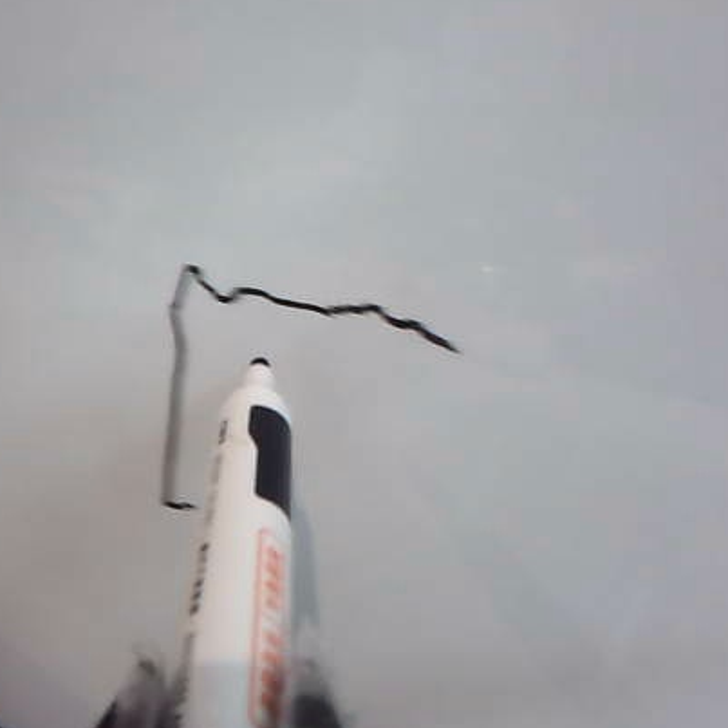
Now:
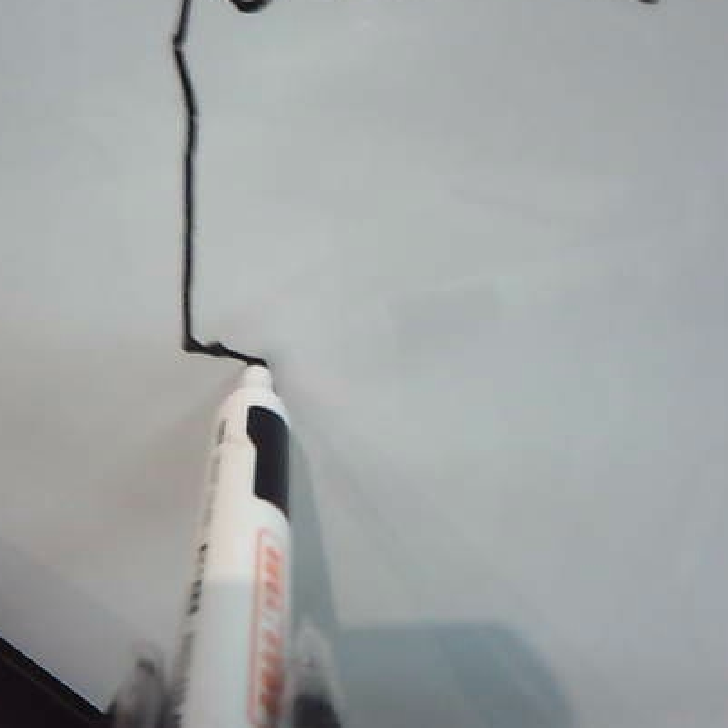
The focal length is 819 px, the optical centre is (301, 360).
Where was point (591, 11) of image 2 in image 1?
[423, 350]
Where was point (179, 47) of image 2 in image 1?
[174, 312]
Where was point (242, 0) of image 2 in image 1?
[220, 295]
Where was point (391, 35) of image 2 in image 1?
[310, 336]
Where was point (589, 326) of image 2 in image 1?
[427, 529]
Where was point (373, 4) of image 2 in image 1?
[300, 317]
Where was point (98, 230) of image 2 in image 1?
[104, 413]
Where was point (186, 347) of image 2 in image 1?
[163, 503]
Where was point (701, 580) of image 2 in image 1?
[497, 702]
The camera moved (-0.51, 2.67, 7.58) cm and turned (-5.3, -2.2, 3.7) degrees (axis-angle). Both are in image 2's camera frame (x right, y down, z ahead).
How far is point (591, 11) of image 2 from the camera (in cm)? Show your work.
In image 1: (423, 350)
Lens distortion: small
With the camera's turn undone = (423, 350) rotated by (5.3, 2.2, -3.7) degrees = (453, 265)
Shift in y = 265 - 11 = 254 px
Pixels from centre = 265 - 360 = -95 px
Depth = (focal length · move down - pixels from centre · move ahead) / shift = (819 · 2.67 - (-95) · 7.58) / 254 = (2186.73 - (-720.1)) / 254 = 2906.83 / 254 = 11.4 cm
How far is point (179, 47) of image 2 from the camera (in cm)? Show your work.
In image 1: (174, 312)
Lens distortion: small
With the camera's turn undone = (174, 312) rotated by (5.3, 2.2, -3.7) degrees = (200, 243)
Shift in y = 243 - 47 = 196 px
Pixels from centre = 243 - 360 = -117 px
Depth = (focal length · move down - pixels from centre · move ahead) / shift = (819 · 2.67 - (-117) · 7.58) / 196 = (2186.73 - (-886.86)) / 196 = 3073.59 / 196 = 15.7 cm
